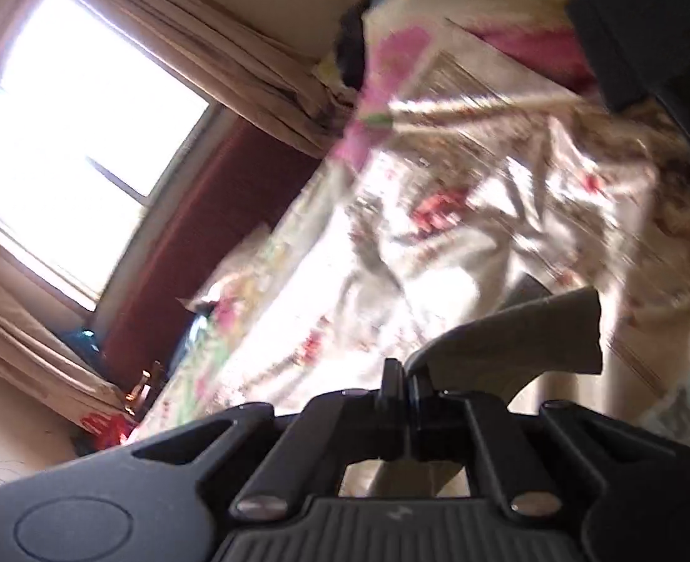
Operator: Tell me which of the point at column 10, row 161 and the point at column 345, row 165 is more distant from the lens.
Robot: It would be the point at column 10, row 161.
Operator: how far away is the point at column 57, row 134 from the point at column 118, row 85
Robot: About 0.46 m, straight-line.
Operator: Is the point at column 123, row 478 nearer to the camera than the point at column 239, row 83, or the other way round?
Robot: The point at column 123, row 478.
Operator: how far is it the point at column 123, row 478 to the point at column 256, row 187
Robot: Straight line: 2.25 m.
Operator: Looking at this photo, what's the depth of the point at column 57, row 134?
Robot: I'd say 2.23 m.
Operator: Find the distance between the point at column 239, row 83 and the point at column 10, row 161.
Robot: About 1.54 m apart.
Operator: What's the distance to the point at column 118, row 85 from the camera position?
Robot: It's roughly 2.22 m from the lens.
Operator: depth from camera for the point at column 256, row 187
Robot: It's 2.22 m away.
